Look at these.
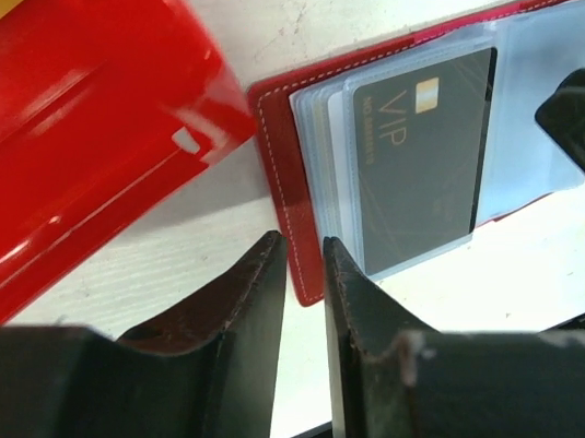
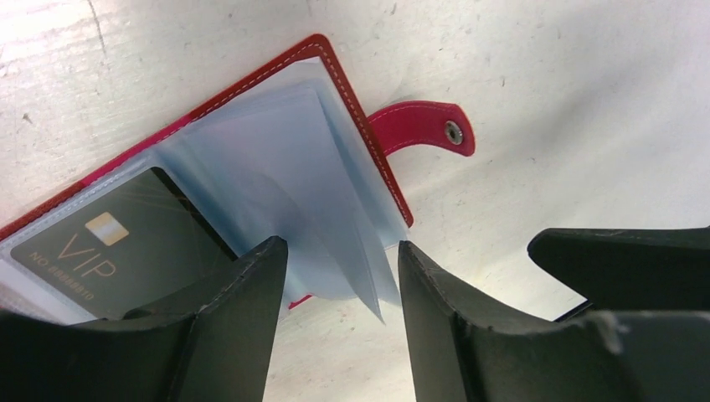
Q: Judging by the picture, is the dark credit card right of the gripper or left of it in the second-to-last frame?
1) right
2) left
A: 1
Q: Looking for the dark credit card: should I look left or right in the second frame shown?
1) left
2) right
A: 1
